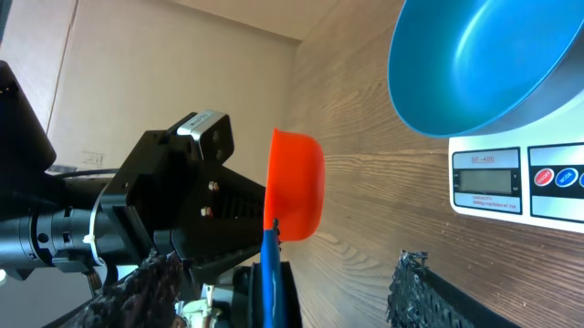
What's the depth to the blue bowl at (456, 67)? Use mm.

286

